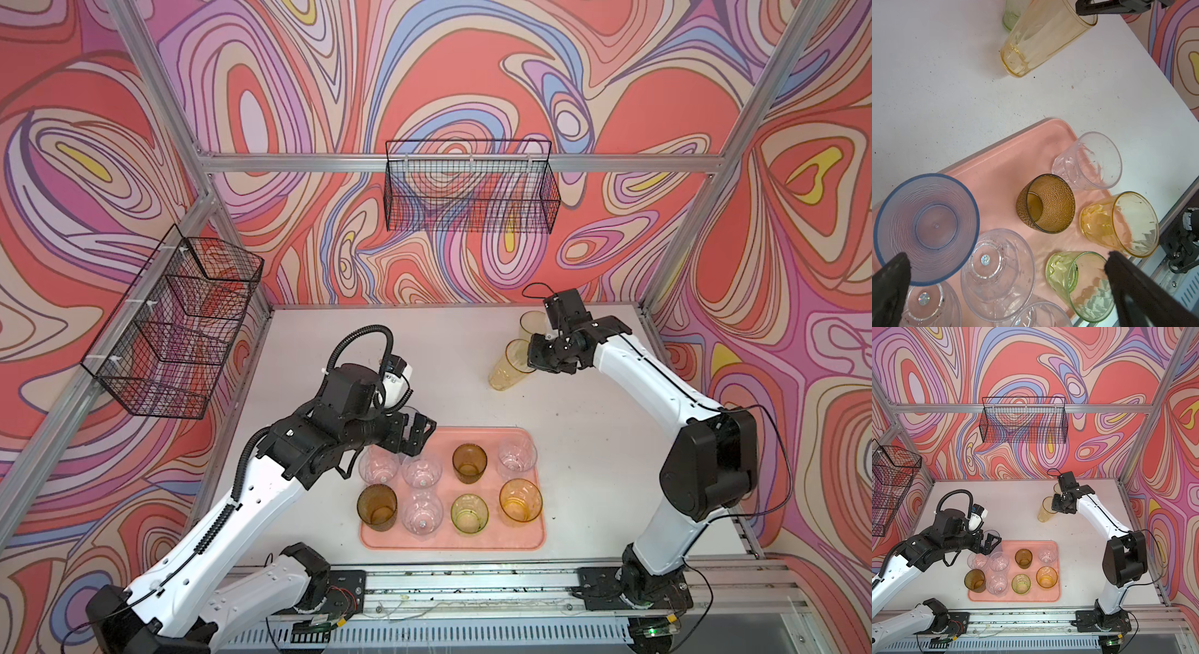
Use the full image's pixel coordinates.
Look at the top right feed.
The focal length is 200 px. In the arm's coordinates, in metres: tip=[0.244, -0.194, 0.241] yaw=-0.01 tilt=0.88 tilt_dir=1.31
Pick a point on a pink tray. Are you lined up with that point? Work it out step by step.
Pink tray: pixel (999, 160)
Where the gripper would land, going straight down: (962, 247)
Error right in the picture ~ 0.054 m
Error up in the picture ~ 0.129 m
Picture right, in the arm's axes = (cos(yaw), sin(yaw)) = (cos(-0.01), sin(-0.01)) = (1.000, -0.010)
Picture up, in the arm's axes = (-sin(yaw), cos(yaw)) = (0.010, 1.000)
Move = error right * picture right + error up * picture up = 0.054 * (1.000, -0.010) + 0.129 * (0.010, 1.000) = (0.055, 0.128) m
New position = tip + move = (0.244, -0.194) + (0.055, 0.128) = (0.299, -0.066) m
Length of the move = sqrt(0.055**2 + 0.128**2) = 0.139 m
Lined up (within 0.02 m)? 0.139 >= 0.02, so no
